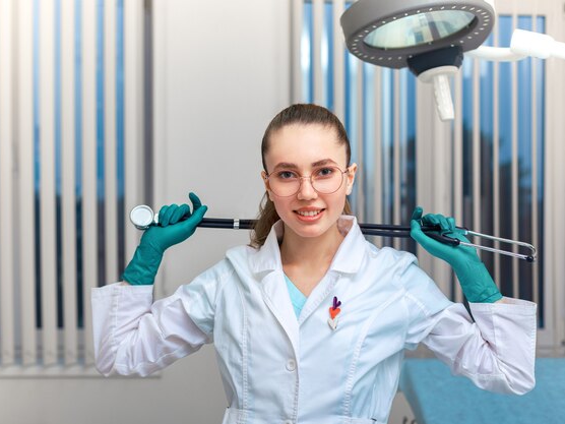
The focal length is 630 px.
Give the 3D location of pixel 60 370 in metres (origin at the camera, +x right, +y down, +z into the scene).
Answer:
(-0.83, 0.59, 2.37)

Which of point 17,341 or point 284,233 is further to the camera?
point 17,341

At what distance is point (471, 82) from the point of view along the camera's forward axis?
8.00 ft

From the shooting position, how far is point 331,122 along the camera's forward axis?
122cm

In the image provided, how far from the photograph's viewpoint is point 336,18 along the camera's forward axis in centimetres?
235

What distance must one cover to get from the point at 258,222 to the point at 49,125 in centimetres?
131

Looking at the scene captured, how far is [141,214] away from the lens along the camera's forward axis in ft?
4.22

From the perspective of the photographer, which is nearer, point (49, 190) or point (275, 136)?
point (275, 136)

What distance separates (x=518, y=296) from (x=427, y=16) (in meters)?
1.71

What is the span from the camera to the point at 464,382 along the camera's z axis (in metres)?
1.77

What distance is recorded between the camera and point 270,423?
1156 mm

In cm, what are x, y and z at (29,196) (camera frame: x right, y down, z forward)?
(-94, -6, 234)

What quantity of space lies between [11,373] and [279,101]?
142 centimetres

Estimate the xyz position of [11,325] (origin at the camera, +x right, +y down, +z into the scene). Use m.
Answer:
(-1.02, 0.43, 2.37)

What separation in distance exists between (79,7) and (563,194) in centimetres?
197

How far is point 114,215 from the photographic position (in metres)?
2.36

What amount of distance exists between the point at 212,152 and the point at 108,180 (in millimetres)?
416

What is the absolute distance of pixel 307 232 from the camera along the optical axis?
1.18 m

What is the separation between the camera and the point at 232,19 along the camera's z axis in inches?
88.7

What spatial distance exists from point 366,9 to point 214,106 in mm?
1264

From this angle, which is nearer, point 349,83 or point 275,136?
point 275,136
